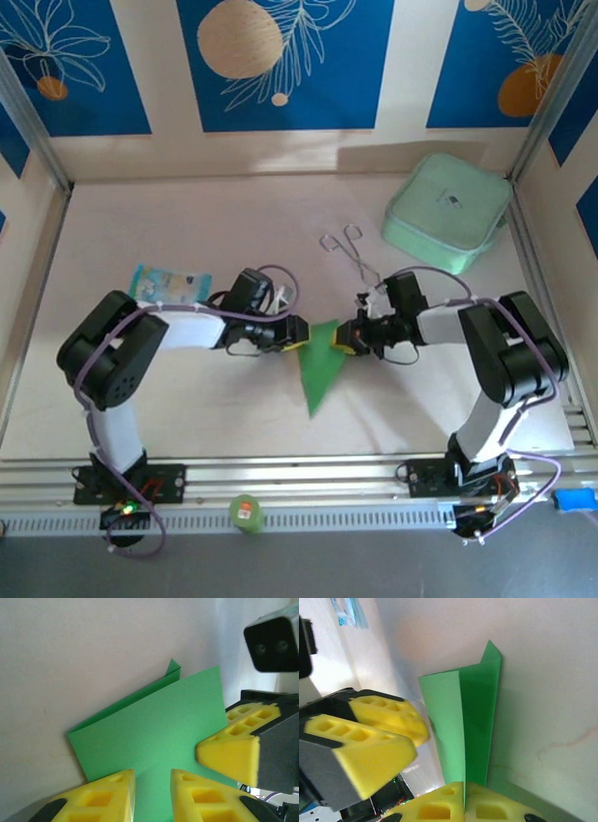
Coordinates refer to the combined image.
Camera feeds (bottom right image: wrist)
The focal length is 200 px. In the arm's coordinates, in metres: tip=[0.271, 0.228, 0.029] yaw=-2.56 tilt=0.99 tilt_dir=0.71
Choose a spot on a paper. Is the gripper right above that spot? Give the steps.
Paper: pixel (474, 720)
Going straight down, the gripper lands at: (488, 777)
Error right in the image ≈ -0.008 m
Error up in the image ≈ 0.032 m
Image right, in the arm's axes = (cos(yaw), sin(yaw)) = (cos(-2.56), sin(-2.56)) = (-0.836, -0.549)
Image up, in the arm's axes = (-sin(yaw), cos(yaw)) = (0.549, -0.836)
Move = error right * image right + error up * image up = -0.008 * (-0.836, -0.549) + 0.032 * (0.549, -0.836) = (0.024, -0.022) m
Target = tip + move = (0.271, 0.228) + (0.024, -0.022) = (0.295, 0.206) m
Distance to move = sqrt(0.024^2 + (-0.022)^2) = 0.033 m
Lined up (within 0.02 m)? 0.033 >= 0.02, so no
